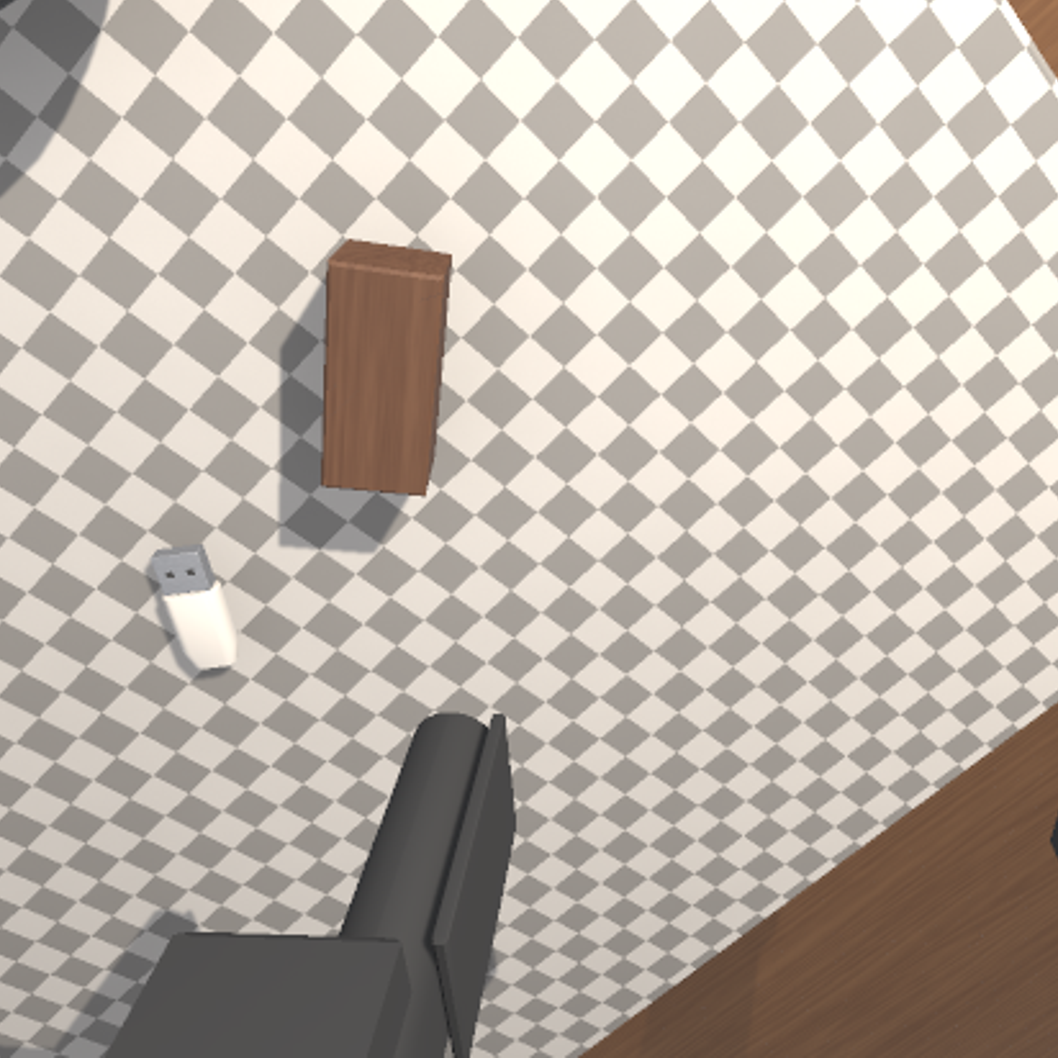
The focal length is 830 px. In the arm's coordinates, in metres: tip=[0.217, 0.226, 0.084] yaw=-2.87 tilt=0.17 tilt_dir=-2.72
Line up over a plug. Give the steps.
Plug: at (196, 607)
Where the gripper would land: (651, 409)
Error right in the picture ≈ -0.124 m
Error up in the picture ≈ -0.046 m
Picture right, in the arm's axes = (cos(yaw), sin(yaw)) = (cos(-2.87), sin(-2.87)) = (-0.963, -0.268)
Picture up, in the arm's axes = (-sin(yaw), cos(yaw)) = (0.268, -0.963)
Move = error right × picture right + error up × picture up = -0.124 × (-0.963, -0.268) + (-0.046) × (0.268, -0.963) = (0.107, 0.078) m
Goal = tip + move = (0.217, 0.226) + (0.107, 0.078) = (0.324, 0.304) m
Distance to move = √(0.107² + 0.078²) = 0.132 m
Lined up before moving (within 0.02 m)? 0.132 ≥ 0.02, so no
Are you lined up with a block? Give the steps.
Block: at (383, 365)
Where the gripper would land: (651, 409)
Error right in the picture ≈ -0.063 m
Error up in the picture ≈ 0.024 m
Picture right, in the arm's axes = (cos(yaw), sin(yaw)) = (cos(-2.87), sin(-2.87)) = (-0.963, -0.268)
Picture up, in the arm's axes = (-sin(yaw), cos(yaw)) = (0.268, -0.963)
Move = error right × picture right + error up × picture up = -0.063 × (-0.963, -0.268) + 0.024 × (0.268, -0.963) = (0.067, -0.006) m
Goal = tip + move = (0.217, 0.226) + (0.067, -0.006) = (0.284, 0.220) m
Distance to move = √(0.067² + (-0.006)²) = 0.067 m
Lined up (within 0.02 m)? 0.067 ≥ 0.02, so no
